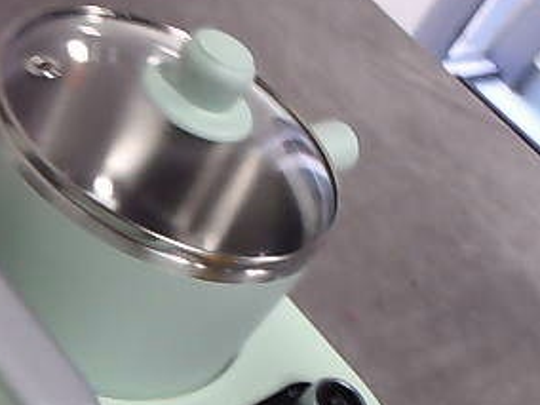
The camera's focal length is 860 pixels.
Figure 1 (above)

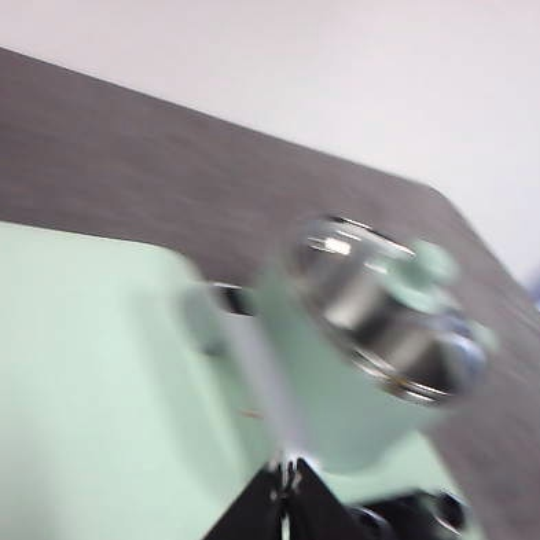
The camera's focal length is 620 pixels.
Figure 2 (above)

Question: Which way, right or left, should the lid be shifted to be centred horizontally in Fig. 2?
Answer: Left.

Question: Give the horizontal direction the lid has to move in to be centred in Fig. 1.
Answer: Right.

